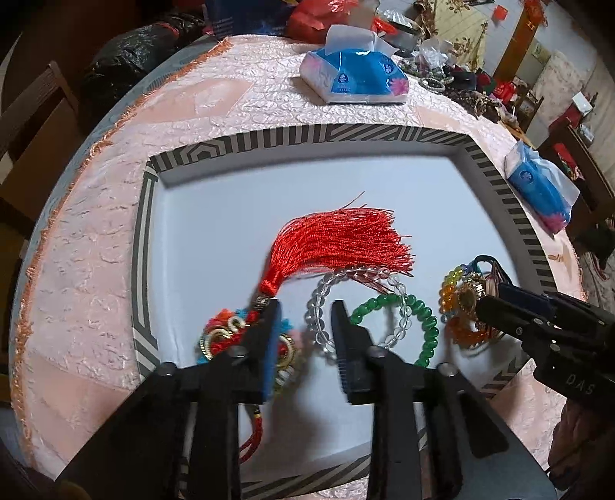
(1) Which of these is closer to the viewer: the red tassel charm at x=338, y=240 or the blue tissue pack at x=358, y=77?
Options: the red tassel charm | the blue tissue pack
Solution: the red tassel charm
(2) Check whether the surface at x=398, y=424 lies at a greater depth than the white tray at x=215, y=231.
Options: Yes | No
Solution: No
(3) what is distance between the blue tissue pack at x=358, y=77 and the red tassel charm at x=338, y=240
Options: 0.232 m | 0.482 m
Solution: 0.232 m
